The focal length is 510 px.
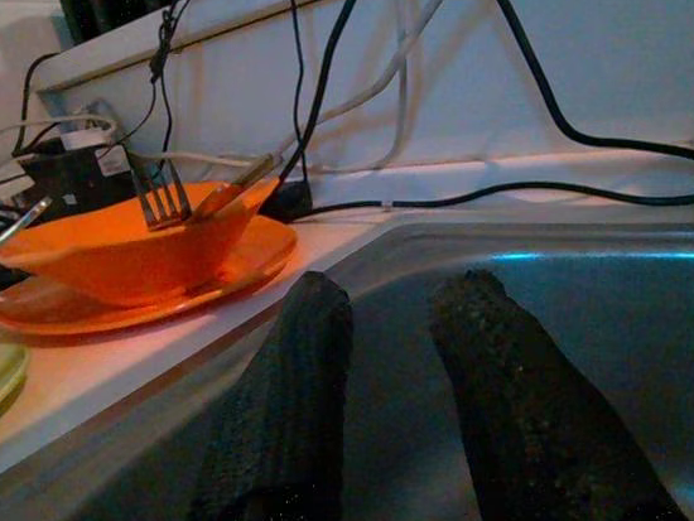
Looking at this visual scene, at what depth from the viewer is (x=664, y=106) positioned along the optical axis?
329 mm

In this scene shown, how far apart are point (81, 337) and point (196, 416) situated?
144 mm

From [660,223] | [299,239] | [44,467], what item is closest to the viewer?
[44,467]

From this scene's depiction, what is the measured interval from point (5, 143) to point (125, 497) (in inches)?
27.92

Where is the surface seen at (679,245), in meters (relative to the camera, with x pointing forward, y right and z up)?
(0.282, 0.191, 0.009)

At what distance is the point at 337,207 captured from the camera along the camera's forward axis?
1.636 feet

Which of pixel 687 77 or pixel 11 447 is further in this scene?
pixel 687 77

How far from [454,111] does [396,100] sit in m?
0.054

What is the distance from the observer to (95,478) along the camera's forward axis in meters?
0.201

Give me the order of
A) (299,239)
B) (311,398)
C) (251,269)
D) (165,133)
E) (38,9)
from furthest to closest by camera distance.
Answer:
(38,9) > (165,133) > (299,239) > (251,269) > (311,398)

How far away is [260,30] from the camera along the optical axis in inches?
19.63

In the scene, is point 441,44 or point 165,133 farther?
point 165,133

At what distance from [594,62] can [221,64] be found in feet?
1.238

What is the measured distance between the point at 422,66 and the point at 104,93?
501 millimetres

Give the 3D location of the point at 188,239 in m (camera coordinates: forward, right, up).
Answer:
(0.315, -0.098, 0.013)

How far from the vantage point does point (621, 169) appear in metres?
0.352

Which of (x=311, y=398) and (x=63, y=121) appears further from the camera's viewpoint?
(x=63, y=121)

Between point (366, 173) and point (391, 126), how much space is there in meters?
0.055

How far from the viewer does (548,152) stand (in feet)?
1.276

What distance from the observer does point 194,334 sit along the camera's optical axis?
0.303m

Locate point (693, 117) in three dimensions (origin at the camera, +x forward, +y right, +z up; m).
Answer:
(0.322, 0.228, 0.094)

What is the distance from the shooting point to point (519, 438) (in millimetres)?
62

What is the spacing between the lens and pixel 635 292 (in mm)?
292
